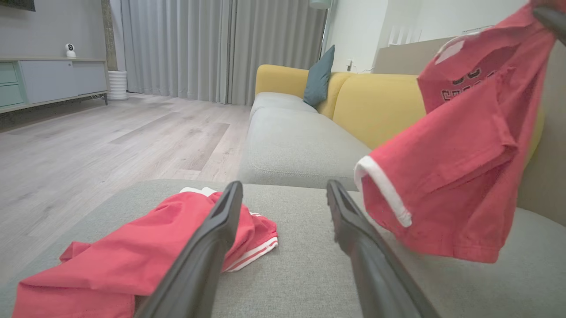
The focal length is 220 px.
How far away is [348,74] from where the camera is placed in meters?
1.679

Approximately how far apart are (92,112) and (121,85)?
2.510 ft

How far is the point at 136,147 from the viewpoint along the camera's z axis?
1467 mm

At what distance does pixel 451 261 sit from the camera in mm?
320

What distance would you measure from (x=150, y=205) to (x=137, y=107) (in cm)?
271.5

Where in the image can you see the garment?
[450, 176]

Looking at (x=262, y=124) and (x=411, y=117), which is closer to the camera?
(x=411, y=117)

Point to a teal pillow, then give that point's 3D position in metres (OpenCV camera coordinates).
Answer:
[319,77], at (0.308, -0.779, 1.826)

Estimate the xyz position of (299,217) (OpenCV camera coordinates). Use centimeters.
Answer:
(2.9, 8.5, 37.5)

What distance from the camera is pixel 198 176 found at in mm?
1211

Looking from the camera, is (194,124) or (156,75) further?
(156,75)

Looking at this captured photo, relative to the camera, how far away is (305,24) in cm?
322.4

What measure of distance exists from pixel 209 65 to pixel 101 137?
2.234 metres

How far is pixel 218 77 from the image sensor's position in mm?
3376

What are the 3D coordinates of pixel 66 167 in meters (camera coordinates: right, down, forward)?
(-1.165, -0.006, 1.111)

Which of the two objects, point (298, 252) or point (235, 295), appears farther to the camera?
point (298, 252)

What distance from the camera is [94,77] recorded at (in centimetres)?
217.7

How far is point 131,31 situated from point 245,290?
414.1 cm

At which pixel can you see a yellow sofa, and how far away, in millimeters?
(376, 106), 1049 millimeters

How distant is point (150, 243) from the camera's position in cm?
21.8
